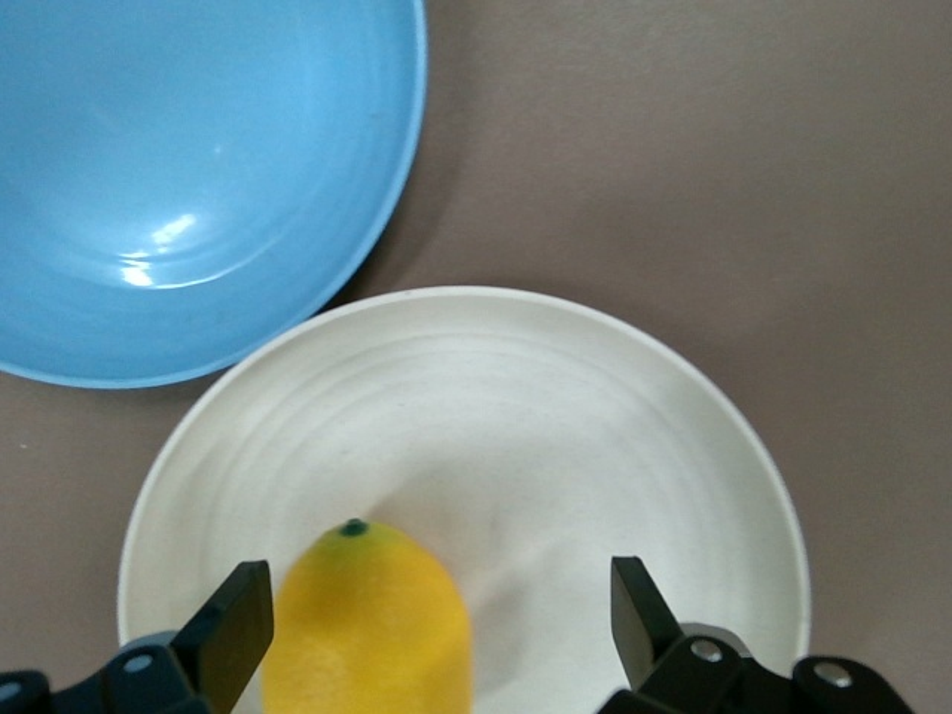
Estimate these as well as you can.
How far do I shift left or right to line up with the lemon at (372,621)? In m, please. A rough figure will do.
0.02 to the left
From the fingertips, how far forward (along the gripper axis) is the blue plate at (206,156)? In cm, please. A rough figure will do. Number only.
4
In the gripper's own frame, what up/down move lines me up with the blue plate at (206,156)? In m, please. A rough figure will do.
0.12 up
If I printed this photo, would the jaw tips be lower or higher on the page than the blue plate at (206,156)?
Lower.
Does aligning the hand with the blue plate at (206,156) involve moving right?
Nope.
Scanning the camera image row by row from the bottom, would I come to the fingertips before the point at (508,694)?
Nope.
